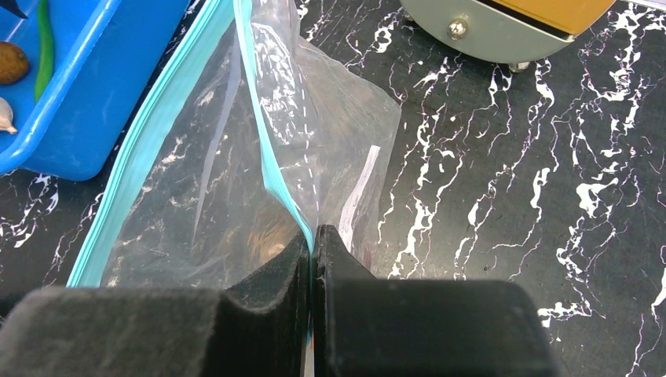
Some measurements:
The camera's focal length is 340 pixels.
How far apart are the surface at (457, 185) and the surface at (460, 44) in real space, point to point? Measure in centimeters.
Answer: 17.2
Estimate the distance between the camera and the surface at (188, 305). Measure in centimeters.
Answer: 3.3
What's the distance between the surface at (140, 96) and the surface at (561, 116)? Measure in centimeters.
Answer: 54.0
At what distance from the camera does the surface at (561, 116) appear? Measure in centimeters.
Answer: 40.8
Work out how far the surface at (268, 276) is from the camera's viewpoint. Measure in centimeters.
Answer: 9.0
